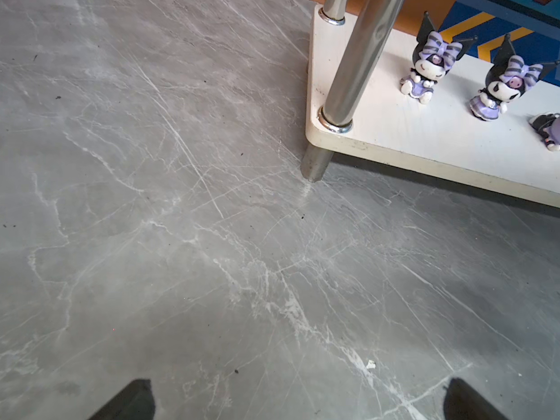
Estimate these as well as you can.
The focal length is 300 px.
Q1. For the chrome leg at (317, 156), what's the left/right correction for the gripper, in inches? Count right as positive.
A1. 0.6

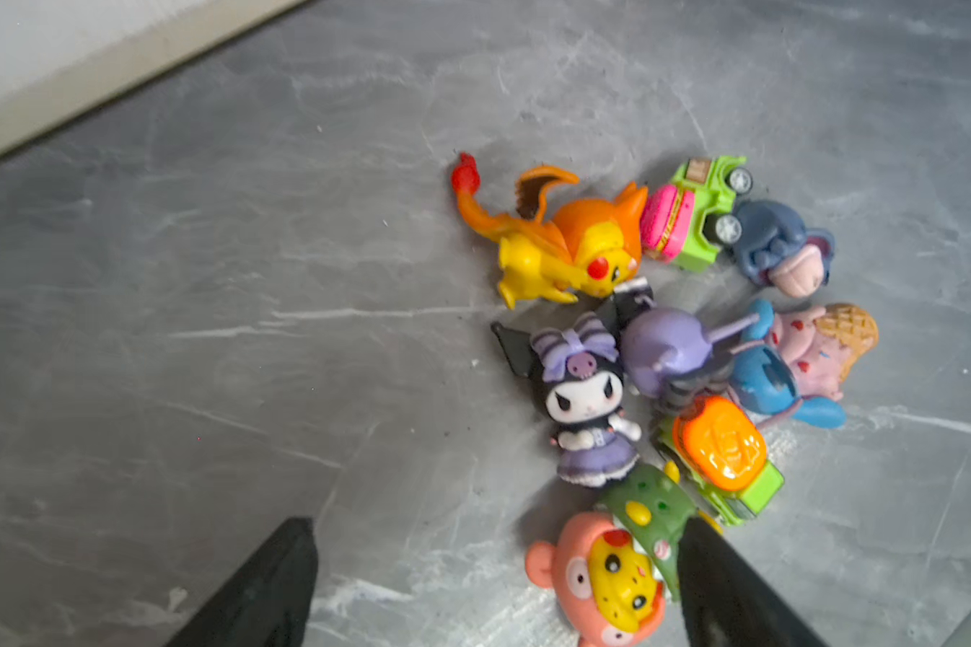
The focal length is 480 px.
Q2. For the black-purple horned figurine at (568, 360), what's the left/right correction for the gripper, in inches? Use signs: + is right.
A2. 1.0

